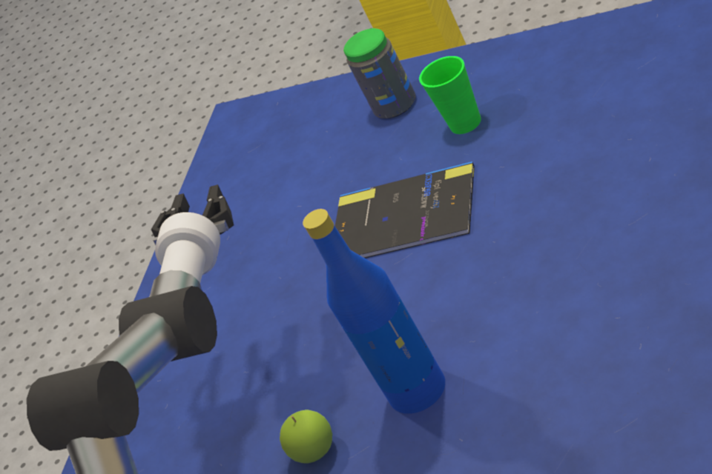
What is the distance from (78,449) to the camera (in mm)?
1312

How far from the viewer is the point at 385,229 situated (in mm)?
1836

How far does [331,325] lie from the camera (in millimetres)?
1749

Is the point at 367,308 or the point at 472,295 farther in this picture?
the point at 472,295

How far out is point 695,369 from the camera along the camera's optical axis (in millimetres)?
1443

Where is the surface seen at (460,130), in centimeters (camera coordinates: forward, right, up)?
(193.4, 15.7, 15.9)

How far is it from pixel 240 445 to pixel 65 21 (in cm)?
372.3

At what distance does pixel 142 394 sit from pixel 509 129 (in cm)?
65.5

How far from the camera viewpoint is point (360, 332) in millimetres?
1482

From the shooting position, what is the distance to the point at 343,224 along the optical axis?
188.4cm

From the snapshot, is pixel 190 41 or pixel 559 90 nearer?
pixel 559 90

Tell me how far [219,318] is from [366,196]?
28.1 cm

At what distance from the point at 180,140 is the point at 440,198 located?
2325 mm

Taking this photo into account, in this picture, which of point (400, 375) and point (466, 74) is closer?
point (400, 375)

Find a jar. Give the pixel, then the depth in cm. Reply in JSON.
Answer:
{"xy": [379, 73], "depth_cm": 198.5}

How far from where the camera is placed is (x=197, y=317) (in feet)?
4.830

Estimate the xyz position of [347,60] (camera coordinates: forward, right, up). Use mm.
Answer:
(2004, -13, 275)

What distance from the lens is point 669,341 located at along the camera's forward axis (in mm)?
1487

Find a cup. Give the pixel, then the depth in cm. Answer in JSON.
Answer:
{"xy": [452, 93], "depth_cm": 188.1}
